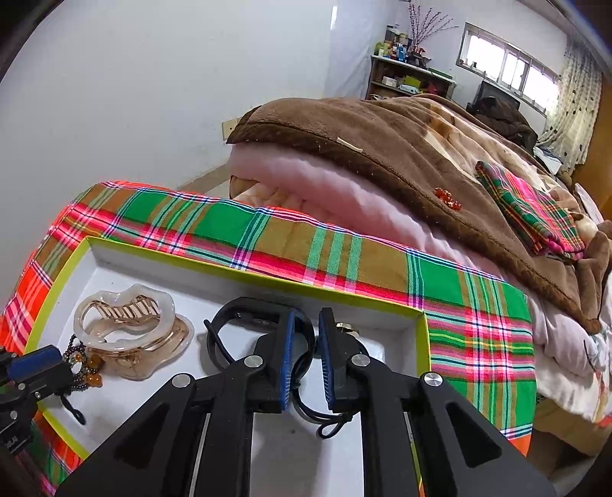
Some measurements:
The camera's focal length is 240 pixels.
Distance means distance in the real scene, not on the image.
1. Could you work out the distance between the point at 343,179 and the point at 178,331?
25.8 cm
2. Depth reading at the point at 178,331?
12.3 cm
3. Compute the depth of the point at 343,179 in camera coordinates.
29.3 cm
